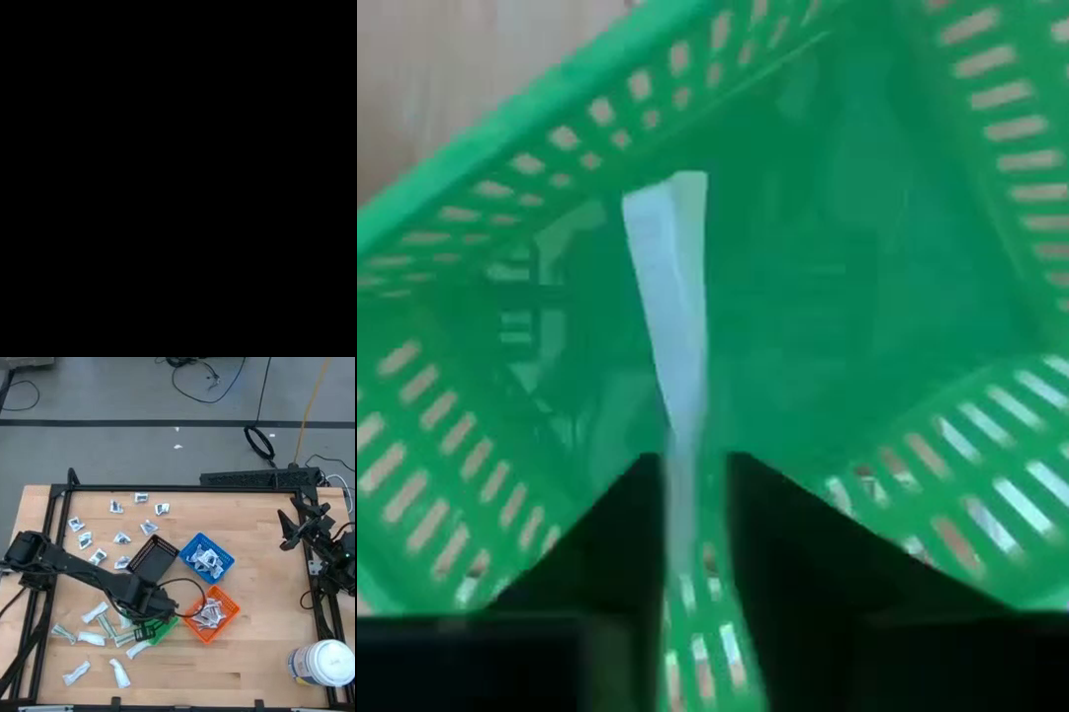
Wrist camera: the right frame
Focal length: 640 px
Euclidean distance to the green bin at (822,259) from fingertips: 60 mm
